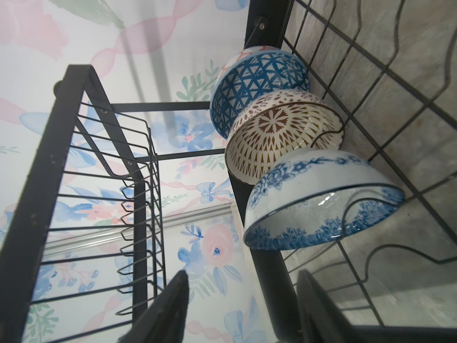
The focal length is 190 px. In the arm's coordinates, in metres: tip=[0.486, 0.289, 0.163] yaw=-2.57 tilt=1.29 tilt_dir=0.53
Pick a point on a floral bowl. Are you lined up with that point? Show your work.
Floral bowl: at (322, 188)
Spot straight below the gripper: (434, 225)
Error right in the picture ≈ -0.011 m
Error up in the picture ≈ 0.035 m
Picture right, in the arm's axes = (cos(yaw), sin(yaw)) = (cos(-2.57), sin(-2.57)) = (-0.841, -0.541)
Picture up, in the arm's axes = (-sin(yaw), cos(yaw)) = (0.541, -0.841)
Move = error right * picture right + error up * picture up = -0.011 * (-0.841, -0.541) + 0.035 * (0.541, -0.841) = (0.028, -0.023) m
Target = tip + move = (0.486, 0.289) + (0.028, -0.023) = (0.514, 0.266) m
Distance to move = sqrt(0.028^2 + (-0.023)^2) = 0.036 m
Lined up (within 0.02 m)? 0.036 >= 0.02, so no
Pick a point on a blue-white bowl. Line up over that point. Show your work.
Blue-white bowl: at (269, 70)
Spot straight below the gripper: (434, 225)
Error right in the picture ≈ -0.180 m
Error up in the picture ≈ 0.093 m
Picture right, in the arm's axes = (cos(yaw), sin(yaw)) = (cos(-2.57), sin(-2.57)) = (-0.841, -0.541)
Picture up, in the arm's axes = (-sin(yaw), cos(yaw)) = (0.541, -0.841)
Move = error right * picture right + error up * picture up = -0.180 * (-0.841, -0.541) + 0.093 * (0.541, -0.841) = (0.202, 0.019) m
Target = tip + move = (0.486, 0.289) + (0.202, 0.019) = (0.688, 0.308) m
Distance to move = sqrt(0.202^2 + 0.019^2) = 0.203 m
Already lined up (within 0.02 m)? 0.203 >= 0.02, so no
